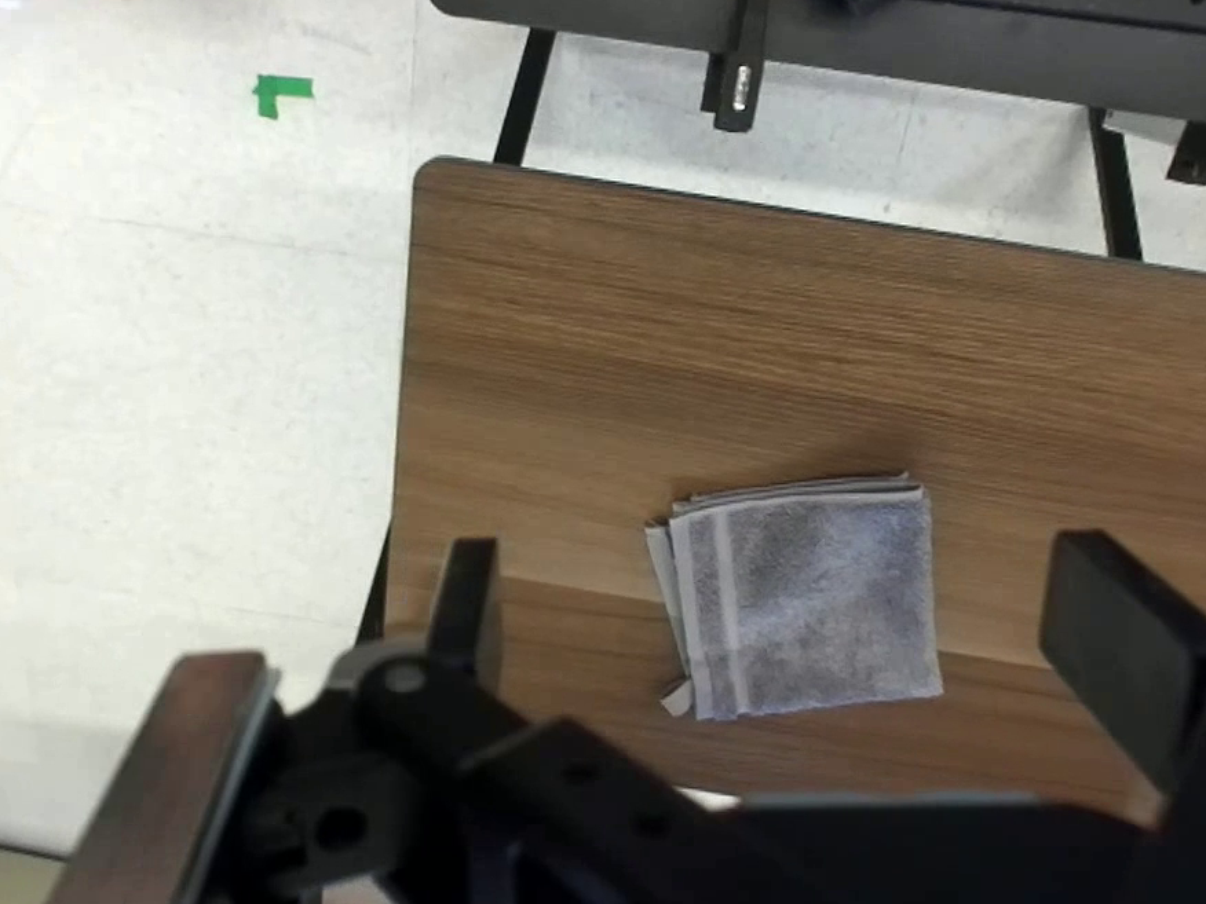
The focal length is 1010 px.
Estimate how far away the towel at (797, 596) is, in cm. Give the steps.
True size ≈ 18.2 cm
Opposite edges: (668, 609), (929, 584)
Size in the image = √((929 − 668)² + (609 − 584)²) = 262 px
Depth = focal length × true size ÷ size in the image = 1010 × 18.2 ÷ 262 = 70.2 cm
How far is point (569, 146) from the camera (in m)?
1.332
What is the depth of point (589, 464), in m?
0.689
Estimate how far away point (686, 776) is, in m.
0.805
